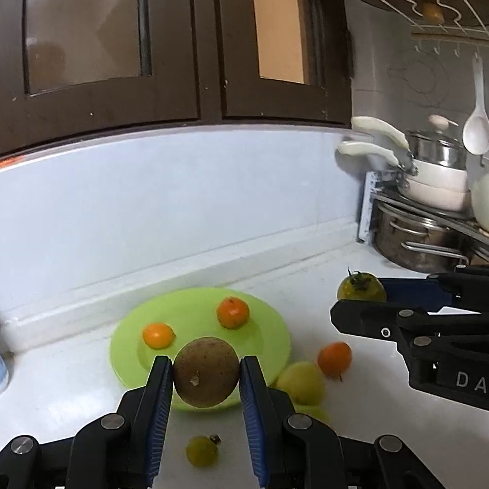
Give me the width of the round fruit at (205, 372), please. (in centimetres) Approximately 2.5 cm
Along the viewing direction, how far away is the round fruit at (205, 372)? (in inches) Approximately 4.2 in
